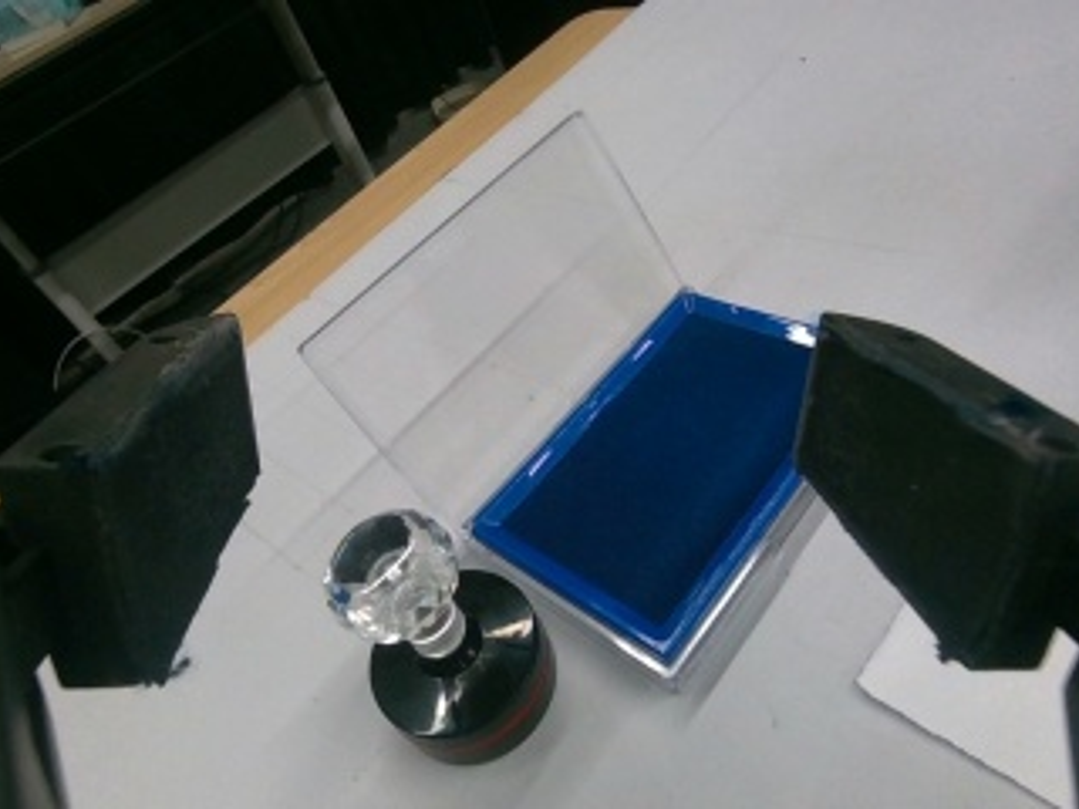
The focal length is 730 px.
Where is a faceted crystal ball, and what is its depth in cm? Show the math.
Pixel: (392, 574)
Endpoints: (325, 589), (456, 580)
Size in the image = √((456 − 325)² + (589 − 580)²) = 131 px
Physical size ≈ 3.2 cm
Distance = focal length × physical size ÷ size in the image = 730 × 3.2 ÷ 131 = 17.8 cm
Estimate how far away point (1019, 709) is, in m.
0.176
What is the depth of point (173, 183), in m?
1.616
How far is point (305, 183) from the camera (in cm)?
190.8
